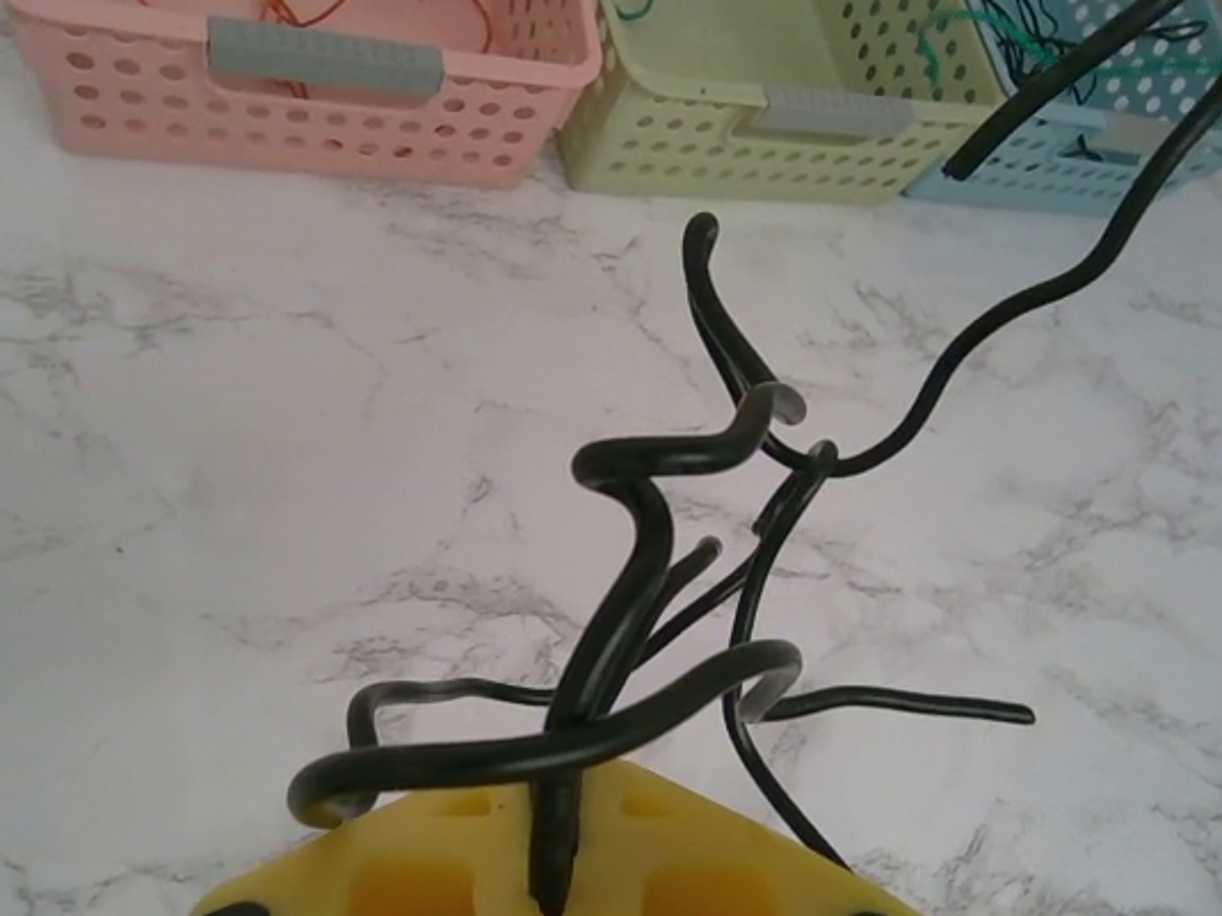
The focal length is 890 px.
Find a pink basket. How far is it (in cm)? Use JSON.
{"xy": [394, 94], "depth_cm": 33.4}
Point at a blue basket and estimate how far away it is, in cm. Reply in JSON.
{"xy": [1072, 161], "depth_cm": 48.3}
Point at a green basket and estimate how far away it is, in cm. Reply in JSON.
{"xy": [773, 94], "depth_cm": 36.8}
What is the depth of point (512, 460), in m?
0.371
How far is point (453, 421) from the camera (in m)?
0.368
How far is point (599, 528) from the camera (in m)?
0.374
